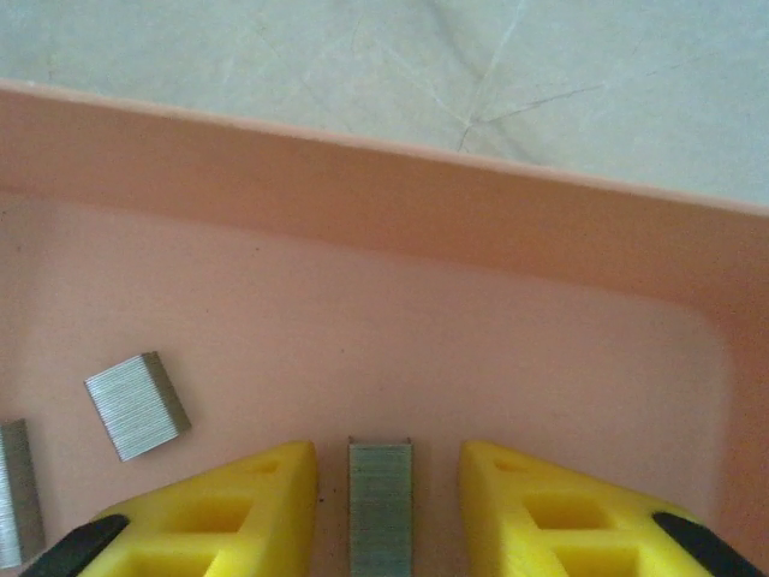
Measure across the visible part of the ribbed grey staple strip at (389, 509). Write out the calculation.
Actual size ≈ 1.2 cm
Edge pixels: (350, 510), (412, 509)
Apparent size = √((412 - 350)² + (510 - 509)²) = 62 px
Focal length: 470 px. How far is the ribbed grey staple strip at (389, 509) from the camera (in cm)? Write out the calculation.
Depth = focal length × actual size / apparent size = 470 × 1.2 / 62 = 9.1 cm
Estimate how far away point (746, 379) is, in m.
0.091
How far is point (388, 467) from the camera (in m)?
0.090
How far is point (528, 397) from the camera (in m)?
0.095
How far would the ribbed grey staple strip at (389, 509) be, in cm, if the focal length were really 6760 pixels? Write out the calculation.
Depth = focal length × actual size / apparent size = 6760 × 1.2 / 62 = 130.8 cm
